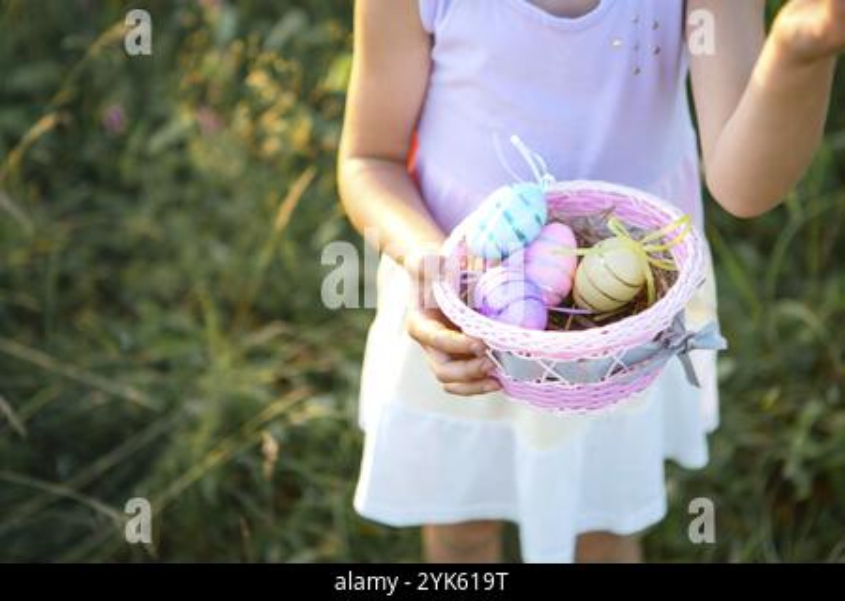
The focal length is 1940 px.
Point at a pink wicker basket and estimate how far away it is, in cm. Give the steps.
Position in the image: (590, 348)
Endpoints: (504, 387), (693, 228)
Apparent size = sqrt((693 - 504)**2 + (387 - 228)**2) = 247 px
Actual size ~ 15.4 cm
Depth = focal length * actual size / apparent size = 1940 * 15.4 / 247 = 121.0 cm
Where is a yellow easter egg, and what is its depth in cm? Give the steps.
Position in the image: (609, 277)
Endpoints: (581, 307), (633, 250)
Apparent size = sqrt((633 - 581)**2 + (307 - 250)**2) = 77 px
Actual size ~ 4.9 cm
Depth = focal length * actual size / apparent size = 1940 * 4.9 / 77 = 123.5 cm
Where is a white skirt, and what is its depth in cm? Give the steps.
Position in the image: (521, 442)
Endpoints: (363, 427), (705, 461)
Apparent size = sqrt((705 - 363)**2 + (461 - 427)**2) = 344 px
Actual size ~ 25.6 cm
Depth = focal length * actual size / apparent size = 1940 * 25.6 / 344 = 144.4 cm
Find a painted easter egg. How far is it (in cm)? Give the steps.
Position in the image: (507, 220)
Endpoints: (472, 252), (541, 190)
Apparent size = sqrt((541 - 472)**2 + (252 - 190)**2) = 93 px
Actual size ~ 5.9 cm
Depth = focal length * actual size / apparent size = 1940 * 5.9 / 93 = 123.1 cm
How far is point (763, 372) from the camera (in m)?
1.866
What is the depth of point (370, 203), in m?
1.349
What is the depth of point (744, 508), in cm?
176.9
